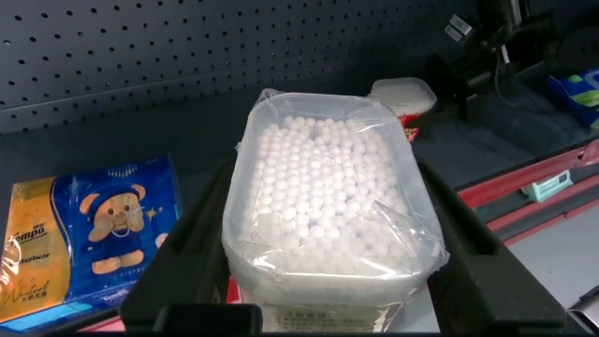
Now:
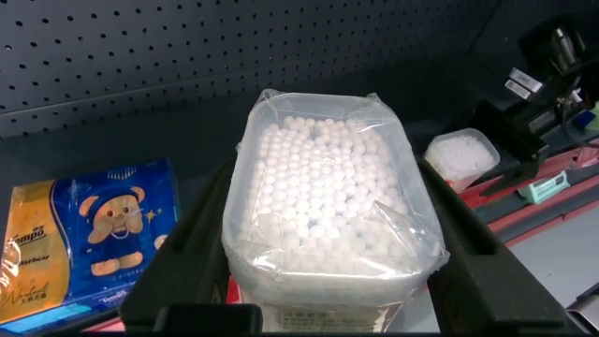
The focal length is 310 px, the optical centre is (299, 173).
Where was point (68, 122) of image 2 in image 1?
[69, 118]
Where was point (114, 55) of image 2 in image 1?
[114, 51]
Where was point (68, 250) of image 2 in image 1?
[69, 248]
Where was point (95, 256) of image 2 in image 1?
[96, 254]
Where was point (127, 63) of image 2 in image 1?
[128, 58]
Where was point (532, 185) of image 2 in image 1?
[535, 184]
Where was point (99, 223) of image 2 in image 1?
[100, 221]
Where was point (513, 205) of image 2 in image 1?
[515, 203]
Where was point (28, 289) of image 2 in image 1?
[29, 288]
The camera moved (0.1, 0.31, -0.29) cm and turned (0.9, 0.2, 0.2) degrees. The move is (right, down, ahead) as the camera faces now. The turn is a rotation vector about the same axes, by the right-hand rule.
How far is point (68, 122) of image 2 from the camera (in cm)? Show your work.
In image 1: (69, 118)
Lens distortion: small
Corrected for the turn = (69, 118) rotated by (-0.9, -0.2, -0.2) degrees = (68, 124)
Disparity in y = 124 − 122 = 2 px, too small to triangulate
Estimated depth ≈ 45.5 cm
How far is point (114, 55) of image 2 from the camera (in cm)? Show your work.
In image 1: (114, 51)
Lens distortion: small
Corrected for the turn = (114, 51) rotated by (-0.9, -0.2, -0.2) degrees = (113, 57)
Disparity in y = 57 − 55 = 2 px, too small to triangulate
Estimated depth ≈ 41.1 cm
